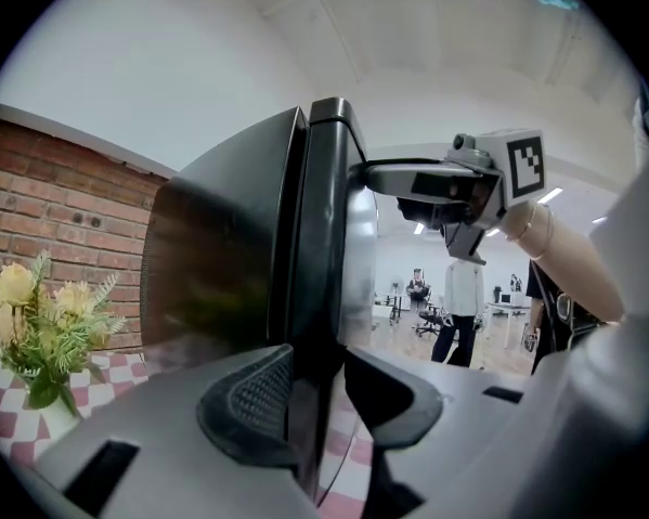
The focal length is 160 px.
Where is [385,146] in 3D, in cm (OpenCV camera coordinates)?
(49.5, -92.0, 114.3)

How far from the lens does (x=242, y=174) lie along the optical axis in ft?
0.38

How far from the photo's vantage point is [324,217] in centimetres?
10.1

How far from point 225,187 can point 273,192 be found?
0.05 metres

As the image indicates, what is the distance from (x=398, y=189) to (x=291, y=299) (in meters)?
0.13

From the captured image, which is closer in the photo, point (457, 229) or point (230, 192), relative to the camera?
point (230, 192)

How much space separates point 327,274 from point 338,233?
27 mm

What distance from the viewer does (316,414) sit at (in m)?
0.09

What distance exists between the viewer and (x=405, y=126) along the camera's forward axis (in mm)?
1076

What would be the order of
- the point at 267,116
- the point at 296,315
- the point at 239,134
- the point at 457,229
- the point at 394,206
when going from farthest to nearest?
the point at 394,206
the point at 267,116
the point at 457,229
the point at 239,134
the point at 296,315

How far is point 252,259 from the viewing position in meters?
0.10

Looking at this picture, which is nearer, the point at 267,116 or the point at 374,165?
the point at 374,165

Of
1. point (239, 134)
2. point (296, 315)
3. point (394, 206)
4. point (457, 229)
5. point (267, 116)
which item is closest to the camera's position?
point (296, 315)

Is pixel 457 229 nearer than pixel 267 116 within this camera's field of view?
Yes

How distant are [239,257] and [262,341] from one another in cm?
6.0

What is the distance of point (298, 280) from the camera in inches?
3.95

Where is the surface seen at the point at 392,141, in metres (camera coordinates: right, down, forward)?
(0.559, -0.966, 1.118)

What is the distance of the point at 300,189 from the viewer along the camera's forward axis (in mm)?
106

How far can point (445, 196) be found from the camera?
0.12 m

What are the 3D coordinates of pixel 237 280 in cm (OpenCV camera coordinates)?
(-6.1, 1.4, 10.6)

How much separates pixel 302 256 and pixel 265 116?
1.20 metres

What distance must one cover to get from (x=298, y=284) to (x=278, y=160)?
0.09 metres

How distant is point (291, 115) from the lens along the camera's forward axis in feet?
0.38
